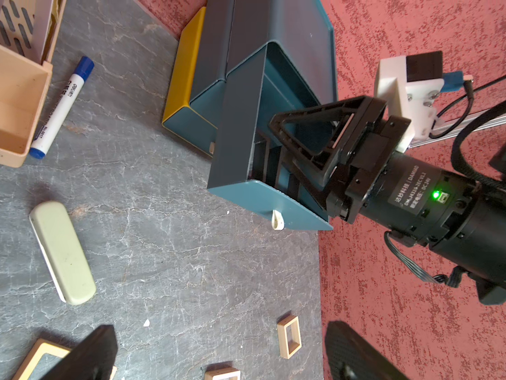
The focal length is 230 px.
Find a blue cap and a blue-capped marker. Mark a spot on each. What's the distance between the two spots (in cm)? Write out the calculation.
Blue cap: at (86, 64), depth ≈ 30.4 cm
Blue-capped marker: at (45, 137), depth ≈ 25.9 cm
Gap across the image ≈ 10.4 cm
Depth gap = 30.4 - 25.9 = 4.5 cm
Straight-line distance = √(gap across the image² + depth gap²) = √(10.4² + 4.5²) = 11.3 cm
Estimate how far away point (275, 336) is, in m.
0.538
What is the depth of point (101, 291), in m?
0.291
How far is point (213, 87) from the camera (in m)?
0.300
